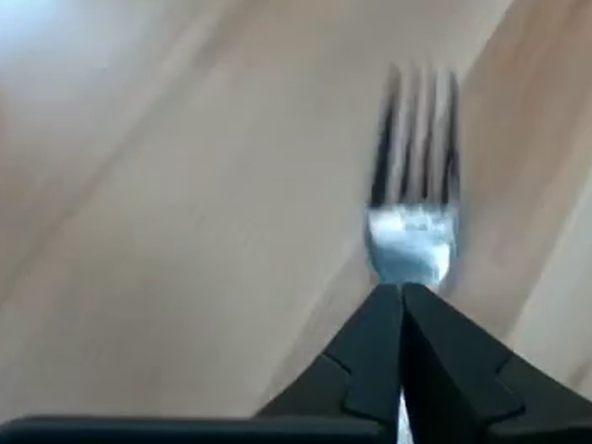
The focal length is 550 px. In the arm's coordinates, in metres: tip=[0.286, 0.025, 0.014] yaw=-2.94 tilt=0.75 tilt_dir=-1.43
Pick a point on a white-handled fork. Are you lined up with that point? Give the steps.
White-handled fork: pixel (413, 238)
Spot straight below the gripper: (391, 332)
Offset right in the image: about 0.006 m
Offset up in the image: about 0.023 m
Image right, in the arm's axes = (cos(yaw), sin(yaw)) = (cos(-2.94), sin(-2.94)) = (-0.980, -0.200)
Image up, in the arm's axes = (-sin(yaw), cos(yaw)) = (0.200, -0.980)
Move = offset right * image right + offset up * image up = 0.006 * (-0.980, -0.200) + 0.023 * (0.200, -0.980) = (-0.001, -0.024) m
Goal = tip + move = (0.286, 0.025) + (-0.001, -0.024) = (0.285, 0.001) m
Distance to move = sqrt((-0.001)^2 + (-0.024)^2) = 0.024 m
Lined up (within 0.02 m)? 0.024 >= 0.02, so no
